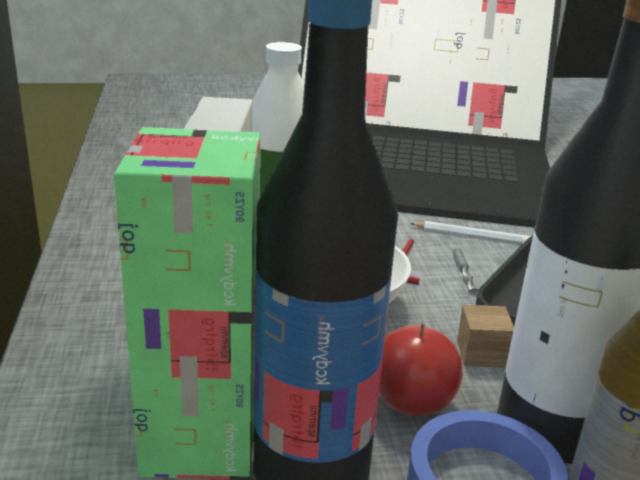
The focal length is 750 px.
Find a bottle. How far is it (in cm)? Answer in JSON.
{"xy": [323, 269], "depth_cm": 37.6}
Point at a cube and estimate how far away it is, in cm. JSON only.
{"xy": [485, 335], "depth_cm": 57.9}
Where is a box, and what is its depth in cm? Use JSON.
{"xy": [190, 298], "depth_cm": 41.0}
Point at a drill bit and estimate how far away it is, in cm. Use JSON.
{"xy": [464, 269], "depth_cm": 71.3}
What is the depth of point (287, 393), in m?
0.42
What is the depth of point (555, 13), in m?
1.03
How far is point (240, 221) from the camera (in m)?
0.39
